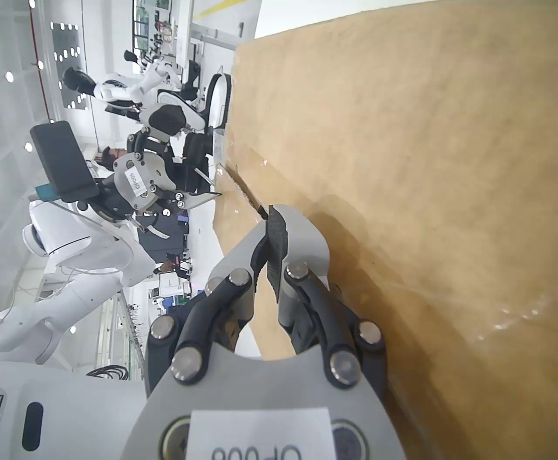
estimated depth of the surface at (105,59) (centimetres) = 471.8
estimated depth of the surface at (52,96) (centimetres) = 473.2
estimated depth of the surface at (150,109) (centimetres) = 24.1
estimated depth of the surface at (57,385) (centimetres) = 31.5
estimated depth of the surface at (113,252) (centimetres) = 33.7
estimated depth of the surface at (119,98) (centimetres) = 153.2
